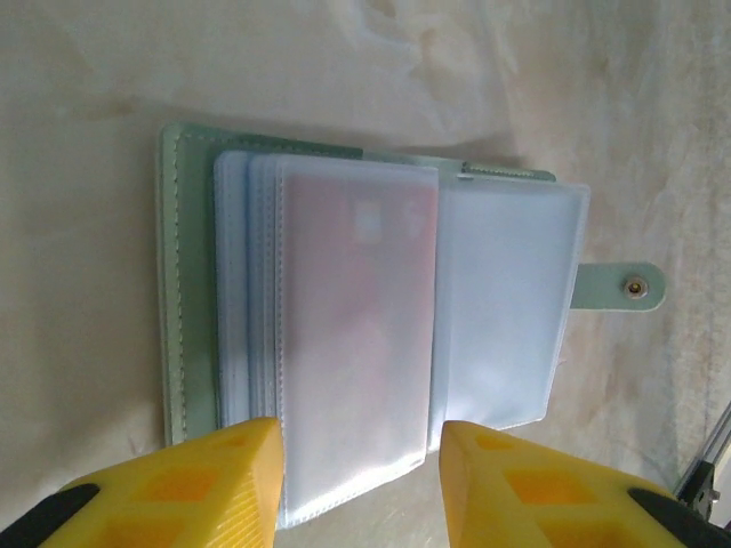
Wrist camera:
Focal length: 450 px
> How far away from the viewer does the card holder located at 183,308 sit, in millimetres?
Roughly 101 mm from the viewpoint.
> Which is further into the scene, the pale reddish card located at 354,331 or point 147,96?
Probably the pale reddish card located at 354,331.
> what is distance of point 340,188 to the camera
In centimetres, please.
It's 11.4 cm away.
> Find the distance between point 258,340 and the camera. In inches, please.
That's 4.2 in.
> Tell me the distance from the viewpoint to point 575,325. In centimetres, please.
24.1 cm from the camera.
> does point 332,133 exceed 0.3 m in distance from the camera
no
